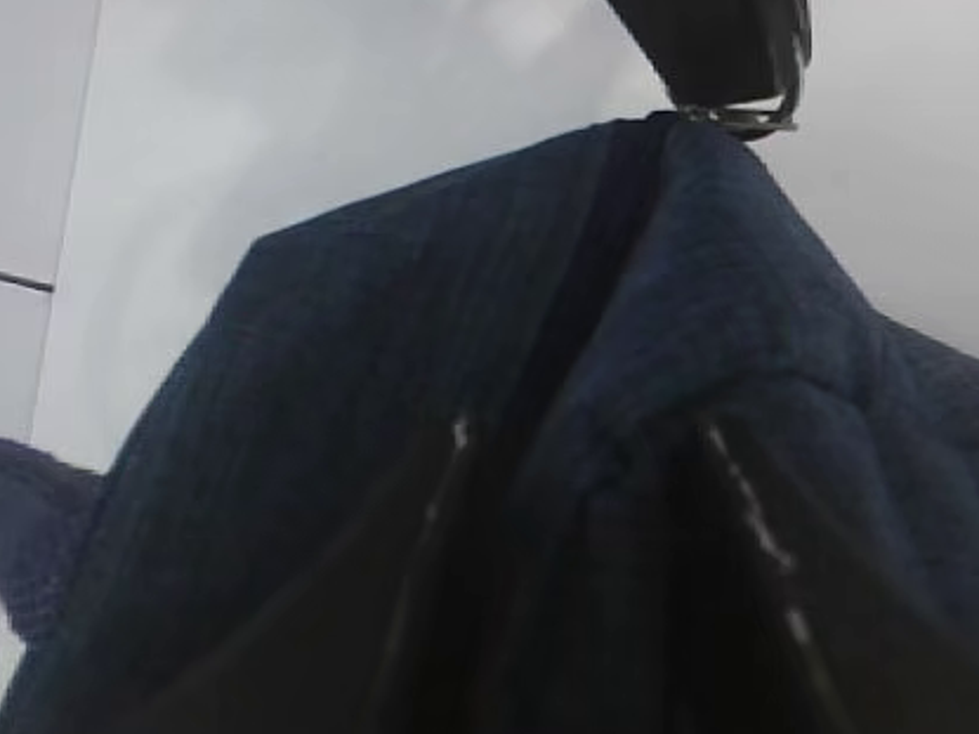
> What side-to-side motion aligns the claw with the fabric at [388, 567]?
1.5 cm to the left, more or less.
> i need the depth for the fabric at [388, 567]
Close to 8.8 cm.
